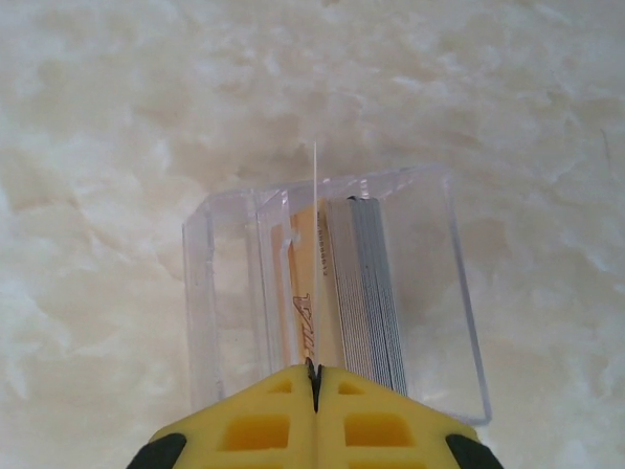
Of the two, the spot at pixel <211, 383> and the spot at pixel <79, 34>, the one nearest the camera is the spot at pixel <211, 383>.
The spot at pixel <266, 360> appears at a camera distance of 0.207 m.
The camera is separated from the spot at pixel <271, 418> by 0.070 m.
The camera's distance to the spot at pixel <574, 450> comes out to 0.214 m.
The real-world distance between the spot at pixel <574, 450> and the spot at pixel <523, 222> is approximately 0.125 m.
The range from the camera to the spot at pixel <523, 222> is 0.239 m.
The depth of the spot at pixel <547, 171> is 0.249 m.
